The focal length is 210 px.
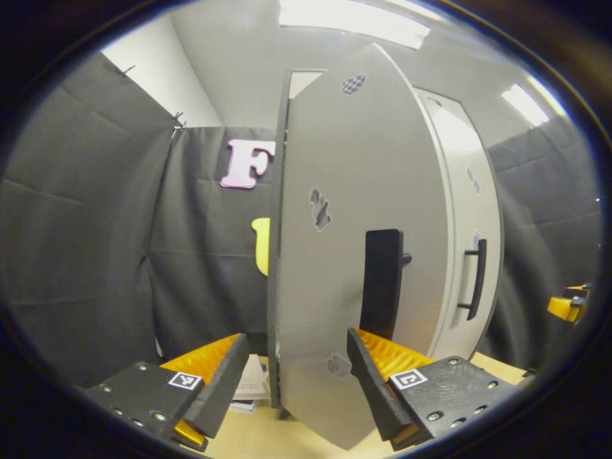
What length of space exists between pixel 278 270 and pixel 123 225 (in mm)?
742

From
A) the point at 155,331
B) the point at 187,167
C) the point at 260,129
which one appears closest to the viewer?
the point at 155,331

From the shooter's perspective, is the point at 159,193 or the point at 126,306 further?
the point at 159,193

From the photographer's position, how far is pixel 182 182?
879mm

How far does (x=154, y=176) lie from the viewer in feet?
2.58

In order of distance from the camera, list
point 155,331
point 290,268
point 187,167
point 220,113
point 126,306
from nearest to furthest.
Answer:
point 290,268 < point 126,306 < point 155,331 < point 187,167 < point 220,113

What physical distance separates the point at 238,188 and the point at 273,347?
86.7 centimetres

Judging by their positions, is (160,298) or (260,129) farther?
(260,129)

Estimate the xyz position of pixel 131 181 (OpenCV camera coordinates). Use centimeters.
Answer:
(-75.3, -24.6, 61.8)

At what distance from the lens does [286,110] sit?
1.241 ft

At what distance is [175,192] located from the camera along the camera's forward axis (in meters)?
0.85

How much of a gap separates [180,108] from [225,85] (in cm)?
70.2

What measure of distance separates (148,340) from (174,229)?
0.64 metres

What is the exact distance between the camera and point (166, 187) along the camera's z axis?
839 mm

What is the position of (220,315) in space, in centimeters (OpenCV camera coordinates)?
(-39.2, 45.5, 80.6)

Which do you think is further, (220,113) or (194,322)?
(220,113)

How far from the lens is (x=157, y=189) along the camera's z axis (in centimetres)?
81.6

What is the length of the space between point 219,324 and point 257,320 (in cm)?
18.7

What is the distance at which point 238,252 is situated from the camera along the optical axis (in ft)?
2.94

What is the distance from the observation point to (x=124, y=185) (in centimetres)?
58.0

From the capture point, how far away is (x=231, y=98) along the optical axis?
1.77 metres

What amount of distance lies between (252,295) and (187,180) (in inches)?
28.72

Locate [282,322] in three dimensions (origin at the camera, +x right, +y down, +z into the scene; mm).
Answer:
(-39, 186, 324)
